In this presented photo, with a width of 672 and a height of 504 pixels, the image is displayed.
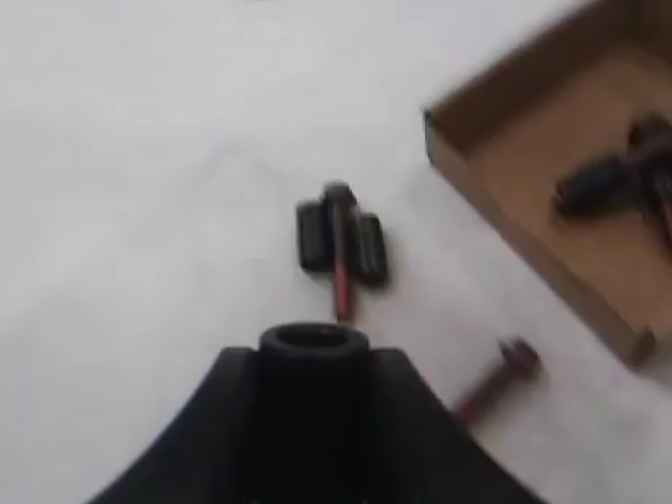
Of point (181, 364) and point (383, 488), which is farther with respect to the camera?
point (181, 364)

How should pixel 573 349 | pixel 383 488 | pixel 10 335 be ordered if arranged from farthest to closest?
pixel 10 335, pixel 573 349, pixel 383 488

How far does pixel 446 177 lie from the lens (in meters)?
0.402

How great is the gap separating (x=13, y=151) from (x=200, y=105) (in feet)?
0.409

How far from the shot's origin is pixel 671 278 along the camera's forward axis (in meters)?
0.359

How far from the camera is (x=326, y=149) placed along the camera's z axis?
424 millimetres

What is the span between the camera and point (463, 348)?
14.04 inches

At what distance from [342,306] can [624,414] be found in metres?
0.137

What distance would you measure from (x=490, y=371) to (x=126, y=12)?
35.8 cm

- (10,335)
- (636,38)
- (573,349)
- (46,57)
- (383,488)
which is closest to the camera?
(383,488)

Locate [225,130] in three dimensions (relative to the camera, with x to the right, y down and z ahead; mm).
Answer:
(-69, -76, 441)

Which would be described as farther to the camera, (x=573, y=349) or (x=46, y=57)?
(x=46, y=57)

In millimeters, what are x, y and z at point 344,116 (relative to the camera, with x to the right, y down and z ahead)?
(5, -83, 434)

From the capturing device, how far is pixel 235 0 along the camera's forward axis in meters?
0.496

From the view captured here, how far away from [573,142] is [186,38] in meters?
0.265

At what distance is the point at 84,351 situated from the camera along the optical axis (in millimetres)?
381

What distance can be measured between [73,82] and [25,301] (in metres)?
0.163

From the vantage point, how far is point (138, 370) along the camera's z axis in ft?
1.222

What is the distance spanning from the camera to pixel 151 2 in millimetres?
507

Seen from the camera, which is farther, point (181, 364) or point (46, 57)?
point (46, 57)

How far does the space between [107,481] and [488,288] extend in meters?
0.208

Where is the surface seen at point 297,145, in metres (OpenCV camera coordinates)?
(-0.023, -0.065, 0.429)

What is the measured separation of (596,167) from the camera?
1.222 feet
